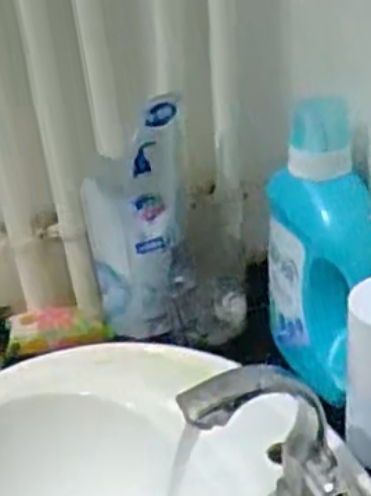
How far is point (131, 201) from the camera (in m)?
0.866
